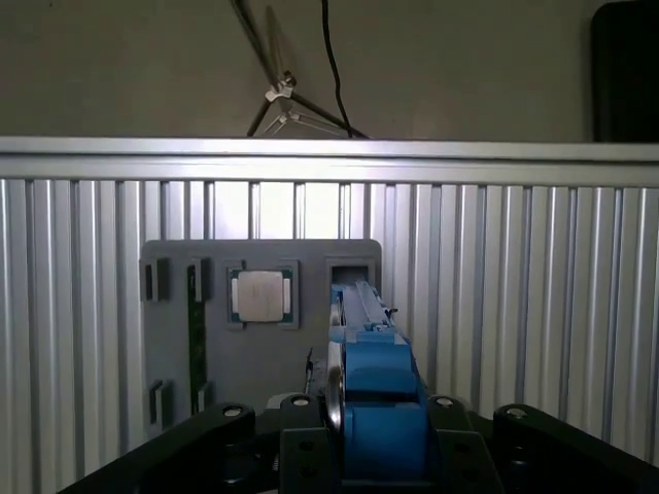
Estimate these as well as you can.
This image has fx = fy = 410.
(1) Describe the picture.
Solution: A gripper with a blue part reaches over a gray plate holding a square chip and a green strip, on a ridged metal surface with tripod legs on the floor beyond.
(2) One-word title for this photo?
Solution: Robotics
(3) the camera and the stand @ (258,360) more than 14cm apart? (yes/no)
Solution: Yes
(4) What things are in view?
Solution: A gray plate holding a square chip and a green strip, a blue gripper part, a ridged metal surface, a tripod base and a black cable.
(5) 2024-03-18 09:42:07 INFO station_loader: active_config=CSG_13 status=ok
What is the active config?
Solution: The active config is CSG_13.
